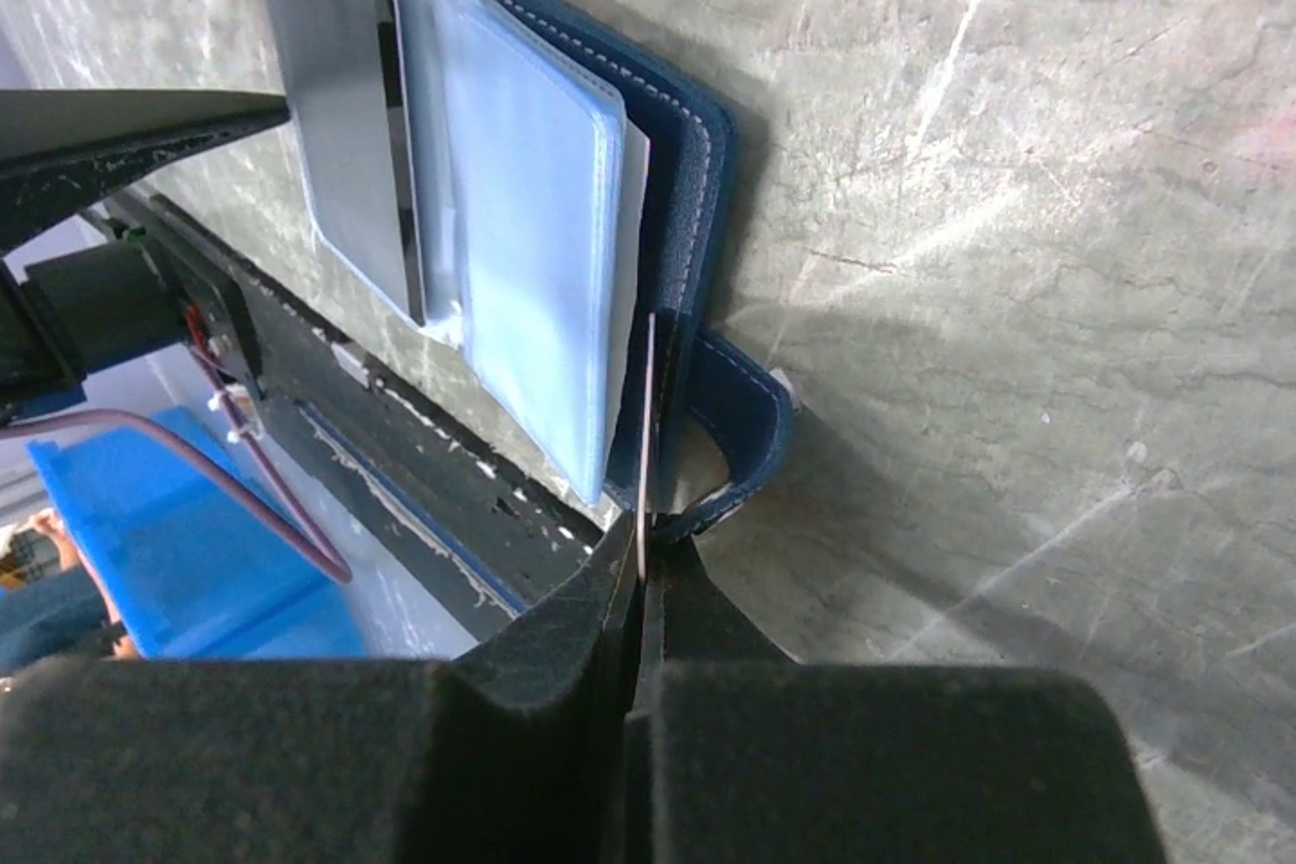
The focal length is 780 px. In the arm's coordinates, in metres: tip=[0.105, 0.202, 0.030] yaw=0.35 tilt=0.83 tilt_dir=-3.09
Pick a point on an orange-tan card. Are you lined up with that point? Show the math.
Orange-tan card: at (647, 434)
Where the gripper would land, going straight down: (712, 486)
Offset right in the image ≈ -0.009 m
Offset up in the image ≈ 0.013 m
Image right, in the arm's axes = (cos(yaw), sin(yaw)) = (cos(0.35), sin(0.35)) = (0.939, 0.343)
Image up, in the arm's axes = (-sin(yaw), cos(yaw)) = (-0.343, 0.939)
Move = offset right * image right + offset up * image up = -0.009 * (0.939, 0.343) + 0.013 * (-0.343, 0.939) = (-0.013, 0.009) m
Goal = tip + move = (0.105, 0.202) + (-0.013, 0.009) = (0.092, 0.211) m
Distance to move = sqrt((-0.013)^2 + 0.009^2) = 0.016 m
Lined up (within 0.02 m)? 0.016 < 0.02, so yes
